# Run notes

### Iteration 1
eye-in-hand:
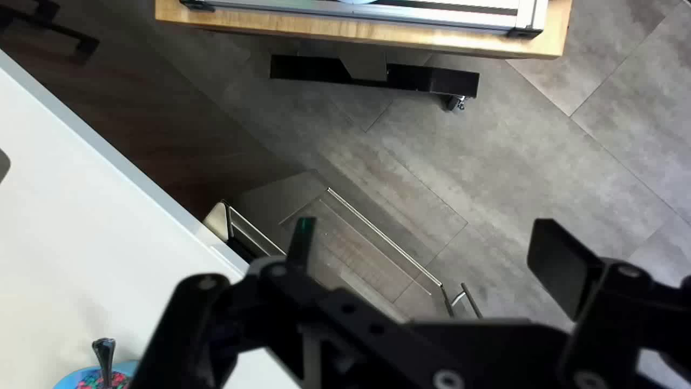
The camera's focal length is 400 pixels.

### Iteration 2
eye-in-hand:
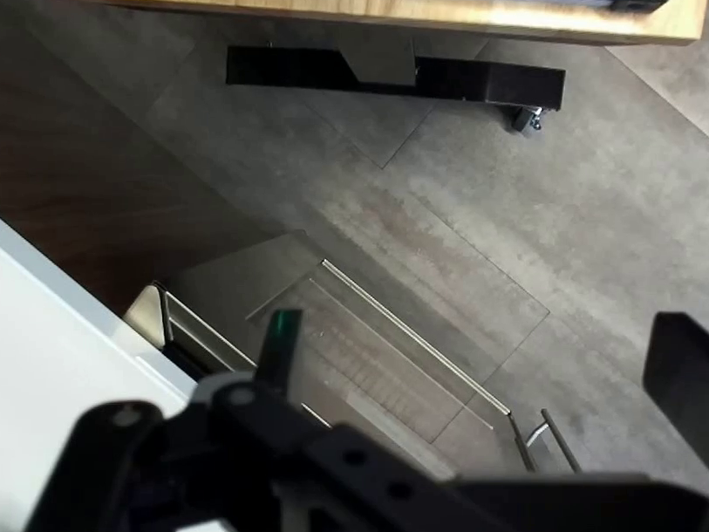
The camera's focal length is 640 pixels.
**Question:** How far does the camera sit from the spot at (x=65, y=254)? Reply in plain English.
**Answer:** The camera is separated from the spot at (x=65, y=254) by 24.9 inches.

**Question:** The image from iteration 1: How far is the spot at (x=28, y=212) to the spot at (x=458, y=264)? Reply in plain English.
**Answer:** Between the spot at (x=28, y=212) and the spot at (x=458, y=264), the distance is 43.6 inches.

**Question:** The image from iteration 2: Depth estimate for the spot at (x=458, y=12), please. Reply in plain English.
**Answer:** From where the picture was taken, the spot at (x=458, y=12) is about 20.3 inches away.

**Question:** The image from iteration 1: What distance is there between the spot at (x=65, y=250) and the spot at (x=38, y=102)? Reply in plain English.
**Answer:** The 3D distance between the spot at (x=65, y=250) and the spot at (x=38, y=102) comes to 7.6 inches.

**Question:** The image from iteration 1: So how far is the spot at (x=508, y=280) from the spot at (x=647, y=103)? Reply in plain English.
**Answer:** The vector from the spot at (x=508, y=280) to the spot at (x=647, y=103) has a length of 26.1 inches.

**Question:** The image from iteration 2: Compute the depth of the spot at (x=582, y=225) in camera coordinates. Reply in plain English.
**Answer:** Along the camera's viewing axis, the spot at (x=582, y=225) is 49.1 inches out.

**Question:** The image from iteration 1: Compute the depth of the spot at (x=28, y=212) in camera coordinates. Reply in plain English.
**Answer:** The spot at (x=28, y=212) sits 20.8 inches from the camera.

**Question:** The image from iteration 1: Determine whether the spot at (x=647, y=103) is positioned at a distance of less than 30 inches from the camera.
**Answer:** no

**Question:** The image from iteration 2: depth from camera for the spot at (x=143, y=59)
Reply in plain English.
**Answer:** The distance between the lens and the spot at (x=143, y=59) is 52.0 inches.

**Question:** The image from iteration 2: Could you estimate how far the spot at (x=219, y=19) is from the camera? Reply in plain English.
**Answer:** The spot at (x=219, y=19) lies at roughly 50.9 inches from the camera.

